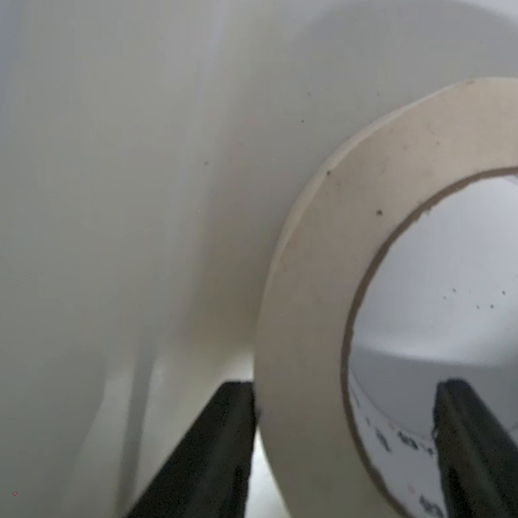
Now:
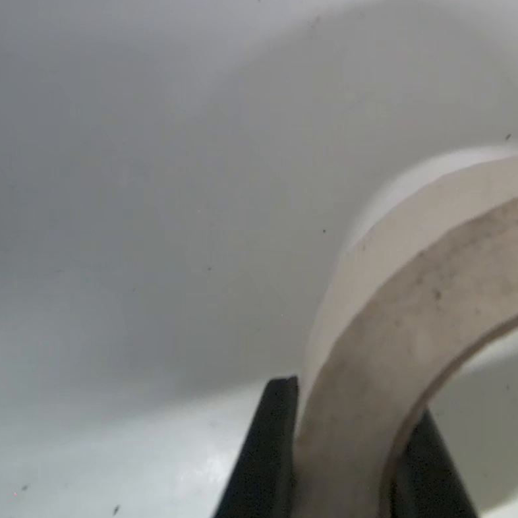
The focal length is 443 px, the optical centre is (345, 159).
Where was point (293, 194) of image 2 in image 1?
out of view
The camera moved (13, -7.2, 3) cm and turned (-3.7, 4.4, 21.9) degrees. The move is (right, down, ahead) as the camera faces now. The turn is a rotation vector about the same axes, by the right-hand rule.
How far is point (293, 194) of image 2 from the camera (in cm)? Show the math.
Same point in image 1: out of view, so can't triangulate
Estimated depth ≈ 11.9 cm
